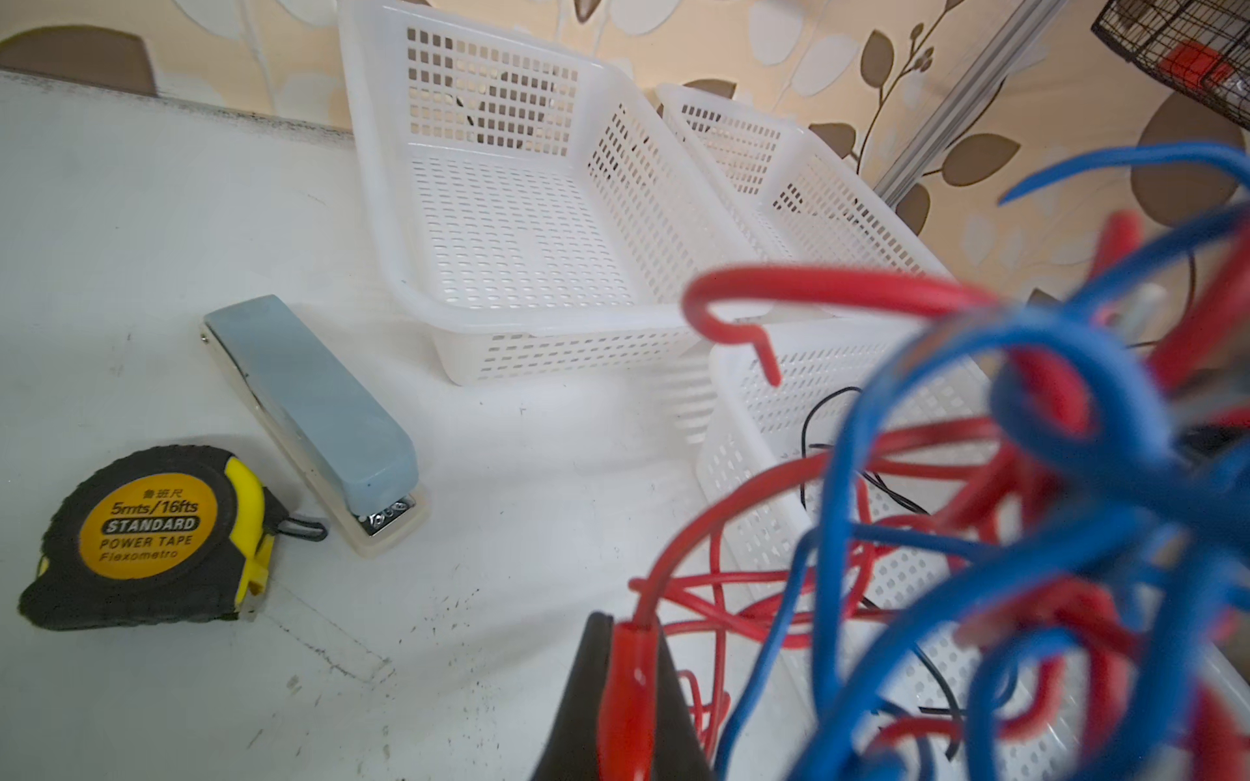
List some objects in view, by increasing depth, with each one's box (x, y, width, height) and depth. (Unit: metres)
- black yellow tape measure: [19, 445, 307, 184], 0.181 m
- white plastic basket: [340, 0, 422, 384], 0.445 m
- white plastic basket: [657, 85, 292, 192], 0.622 m

